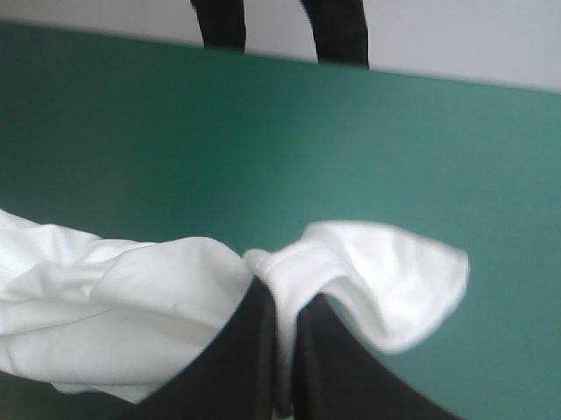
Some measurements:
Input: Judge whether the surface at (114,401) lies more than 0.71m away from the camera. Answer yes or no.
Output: no
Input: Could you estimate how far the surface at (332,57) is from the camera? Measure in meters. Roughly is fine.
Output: 1.16m
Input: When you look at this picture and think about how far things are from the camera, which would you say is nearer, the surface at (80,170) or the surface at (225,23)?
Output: the surface at (80,170)
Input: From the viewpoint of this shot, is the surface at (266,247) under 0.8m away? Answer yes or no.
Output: yes
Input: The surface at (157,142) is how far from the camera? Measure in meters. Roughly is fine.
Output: 0.57m
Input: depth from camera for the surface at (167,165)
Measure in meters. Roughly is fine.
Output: 0.55m
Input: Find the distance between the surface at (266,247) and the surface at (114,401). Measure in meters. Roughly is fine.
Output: 0.22m
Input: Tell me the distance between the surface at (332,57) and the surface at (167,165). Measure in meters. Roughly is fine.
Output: 0.74m
